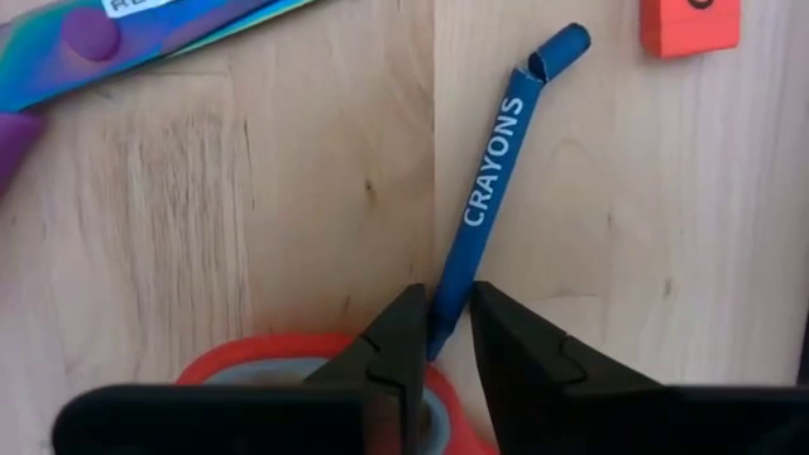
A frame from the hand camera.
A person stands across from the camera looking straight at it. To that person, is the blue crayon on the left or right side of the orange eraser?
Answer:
right
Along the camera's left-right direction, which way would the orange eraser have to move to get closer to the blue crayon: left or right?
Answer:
left
